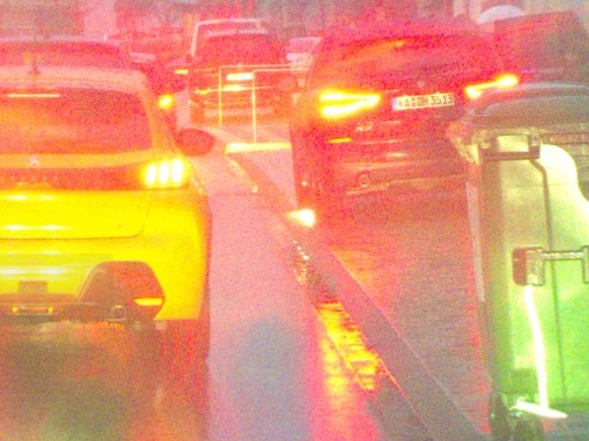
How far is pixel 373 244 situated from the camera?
23.3 metres

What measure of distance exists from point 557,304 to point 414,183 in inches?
590

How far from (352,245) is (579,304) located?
1292 cm

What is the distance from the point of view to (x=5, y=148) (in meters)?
14.2

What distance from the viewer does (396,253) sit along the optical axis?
73.9ft

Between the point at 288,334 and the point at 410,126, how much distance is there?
1167 cm

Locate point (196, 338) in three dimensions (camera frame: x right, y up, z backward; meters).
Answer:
(-0.45, -0.54, -14.27)

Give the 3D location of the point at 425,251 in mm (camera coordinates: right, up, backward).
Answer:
(955, -228, -22506)

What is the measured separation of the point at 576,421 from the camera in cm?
1068

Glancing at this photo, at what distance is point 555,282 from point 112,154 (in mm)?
3968

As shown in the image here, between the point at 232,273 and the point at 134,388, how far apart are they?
734mm

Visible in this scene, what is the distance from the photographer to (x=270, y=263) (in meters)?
14.2

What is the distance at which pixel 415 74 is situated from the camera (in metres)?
25.5

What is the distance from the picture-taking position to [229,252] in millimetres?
14362

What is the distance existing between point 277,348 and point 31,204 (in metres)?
1.31

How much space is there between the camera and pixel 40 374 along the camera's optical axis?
46.1ft

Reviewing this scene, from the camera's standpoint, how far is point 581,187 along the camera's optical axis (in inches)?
421

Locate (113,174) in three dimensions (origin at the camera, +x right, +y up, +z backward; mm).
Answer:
(-830, 211, -14170)
